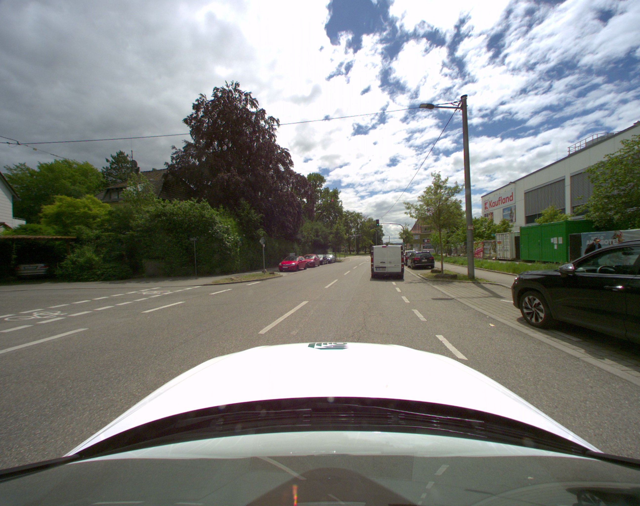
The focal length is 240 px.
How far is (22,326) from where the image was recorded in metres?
6.16

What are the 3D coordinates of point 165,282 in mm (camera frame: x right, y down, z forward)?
(-9935, 1887, 14998)

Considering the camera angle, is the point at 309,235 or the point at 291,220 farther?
the point at 309,235

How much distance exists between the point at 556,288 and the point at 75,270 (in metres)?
22.0

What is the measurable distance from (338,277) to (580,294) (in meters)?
11.3

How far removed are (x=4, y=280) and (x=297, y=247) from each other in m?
24.8

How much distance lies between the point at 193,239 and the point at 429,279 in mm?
15979

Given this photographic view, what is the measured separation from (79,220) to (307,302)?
21788 millimetres

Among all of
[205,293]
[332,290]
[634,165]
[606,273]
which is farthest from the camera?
[634,165]

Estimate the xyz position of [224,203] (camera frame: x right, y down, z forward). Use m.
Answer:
(-10.26, -4.87, 24.58)

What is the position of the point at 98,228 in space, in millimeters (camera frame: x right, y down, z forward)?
(-16218, -1622, 17204)

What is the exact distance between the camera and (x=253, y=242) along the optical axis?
22.9m

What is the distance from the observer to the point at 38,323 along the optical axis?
6394 millimetres

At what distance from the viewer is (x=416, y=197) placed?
14325mm

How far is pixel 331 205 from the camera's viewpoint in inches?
2013

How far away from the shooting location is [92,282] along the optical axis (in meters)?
14.5

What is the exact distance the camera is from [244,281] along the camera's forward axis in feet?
47.2

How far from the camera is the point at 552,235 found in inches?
673

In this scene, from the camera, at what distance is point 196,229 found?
17964 mm

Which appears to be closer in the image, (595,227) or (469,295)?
(469,295)

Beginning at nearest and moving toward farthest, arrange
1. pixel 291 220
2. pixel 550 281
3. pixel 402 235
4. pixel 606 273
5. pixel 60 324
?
pixel 606 273, pixel 550 281, pixel 60 324, pixel 291 220, pixel 402 235

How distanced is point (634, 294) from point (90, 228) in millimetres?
26070

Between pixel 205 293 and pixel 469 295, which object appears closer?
pixel 469 295
